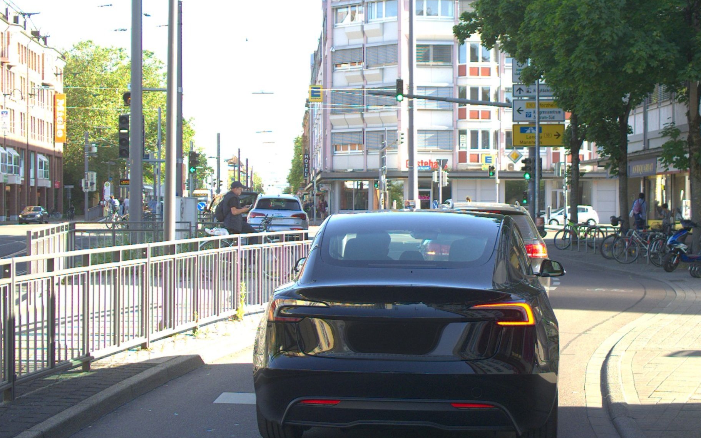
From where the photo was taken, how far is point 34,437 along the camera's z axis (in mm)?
7769

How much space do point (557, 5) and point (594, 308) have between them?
13.4 meters

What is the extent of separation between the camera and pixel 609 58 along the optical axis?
27901mm

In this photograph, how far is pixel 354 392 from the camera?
734cm

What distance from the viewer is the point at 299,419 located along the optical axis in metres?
7.47

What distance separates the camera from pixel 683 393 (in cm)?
1039

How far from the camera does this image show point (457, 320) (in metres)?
7.26

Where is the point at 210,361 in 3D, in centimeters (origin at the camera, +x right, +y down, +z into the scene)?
(-123, 125, 1163)

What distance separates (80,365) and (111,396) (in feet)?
2.53

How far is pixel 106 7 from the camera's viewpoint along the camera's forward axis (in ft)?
98.0

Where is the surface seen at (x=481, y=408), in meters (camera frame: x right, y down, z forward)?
(0.71, 1.02, 7.13)

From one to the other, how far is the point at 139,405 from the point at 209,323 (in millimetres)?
3602

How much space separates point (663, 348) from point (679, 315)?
13.2 ft

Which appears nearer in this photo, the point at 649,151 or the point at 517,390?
the point at 517,390

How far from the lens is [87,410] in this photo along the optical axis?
348 inches

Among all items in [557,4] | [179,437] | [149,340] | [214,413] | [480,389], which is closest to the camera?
[480,389]

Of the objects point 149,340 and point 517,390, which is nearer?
point 517,390

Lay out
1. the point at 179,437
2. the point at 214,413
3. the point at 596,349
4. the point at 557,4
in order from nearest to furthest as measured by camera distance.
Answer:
the point at 179,437, the point at 214,413, the point at 596,349, the point at 557,4

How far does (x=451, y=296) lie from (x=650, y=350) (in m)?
6.52

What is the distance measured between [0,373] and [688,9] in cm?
2208

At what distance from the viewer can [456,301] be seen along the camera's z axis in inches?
285

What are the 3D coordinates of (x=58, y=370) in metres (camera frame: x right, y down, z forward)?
(-2.13, 1.09, 9.61)

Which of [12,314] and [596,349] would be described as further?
[596,349]
